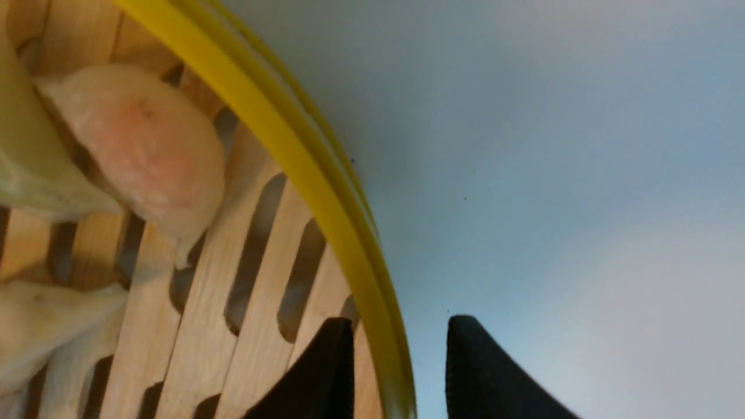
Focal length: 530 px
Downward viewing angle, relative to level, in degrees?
73 deg
